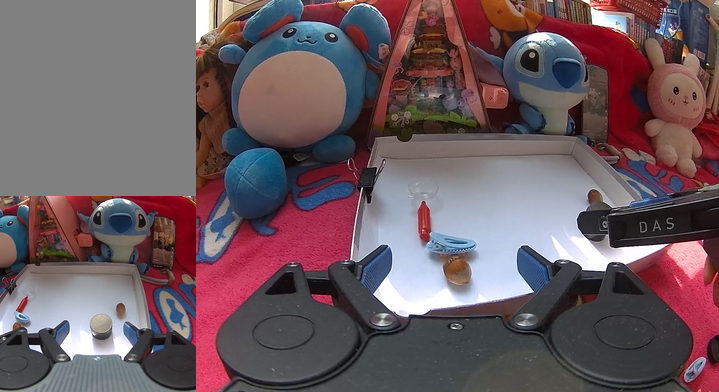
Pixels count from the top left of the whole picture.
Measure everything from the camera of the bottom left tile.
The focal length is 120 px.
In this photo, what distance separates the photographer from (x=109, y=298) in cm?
24.2

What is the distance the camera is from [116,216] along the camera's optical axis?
20.4 cm

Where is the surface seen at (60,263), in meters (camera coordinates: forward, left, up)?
(0.289, 0.095, 0.077)

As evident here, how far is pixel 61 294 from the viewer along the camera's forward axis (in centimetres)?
25.3

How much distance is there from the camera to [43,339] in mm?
74

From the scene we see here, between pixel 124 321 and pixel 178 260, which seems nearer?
pixel 124 321

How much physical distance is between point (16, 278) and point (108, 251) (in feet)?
0.796

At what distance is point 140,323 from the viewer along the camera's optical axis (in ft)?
0.645

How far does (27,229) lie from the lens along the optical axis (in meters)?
0.281

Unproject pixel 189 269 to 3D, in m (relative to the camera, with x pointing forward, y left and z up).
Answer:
(0.298, -0.290, 0.077)

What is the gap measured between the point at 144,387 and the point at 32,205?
352 millimetres

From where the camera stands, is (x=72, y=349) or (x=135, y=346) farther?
(x=72, y=349)

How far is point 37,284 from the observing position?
276mm

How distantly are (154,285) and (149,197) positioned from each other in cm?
26.9

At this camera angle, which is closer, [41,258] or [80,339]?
[80,339]

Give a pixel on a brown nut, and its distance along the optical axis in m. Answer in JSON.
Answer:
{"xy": [120, 309], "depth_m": 0.206}

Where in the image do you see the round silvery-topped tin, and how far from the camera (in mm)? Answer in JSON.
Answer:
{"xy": [101, 328], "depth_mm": 165}

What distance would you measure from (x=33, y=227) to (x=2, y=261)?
0.150 meters

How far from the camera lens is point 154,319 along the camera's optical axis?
0.203 m
